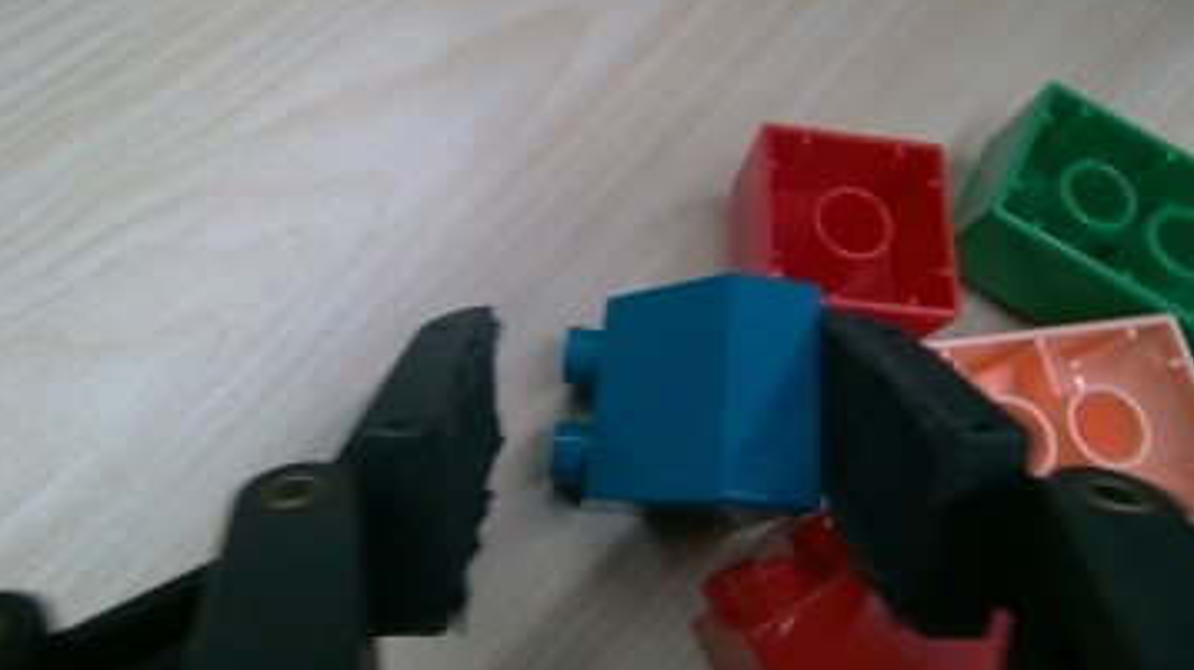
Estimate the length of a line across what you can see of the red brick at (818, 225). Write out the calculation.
Physical size ≈ 3.7 cm
Opposite edges: (732, 214), (951, 242)
Size in the image = √((951 - 732)² + (242 - 214)²) = 221 px
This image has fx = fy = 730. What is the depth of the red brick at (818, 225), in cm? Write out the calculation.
Depth = focal length · physical size / size in the image = 730 · 3.7 / 221 = 12.2 cm
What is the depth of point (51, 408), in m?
0.12
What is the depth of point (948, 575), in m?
0.07
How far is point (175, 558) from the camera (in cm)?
11.2
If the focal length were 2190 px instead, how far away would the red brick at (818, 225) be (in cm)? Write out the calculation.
Depth = focal length · physical size / size in the image = 2190 · 3.7 / 221 = 36.7 cm
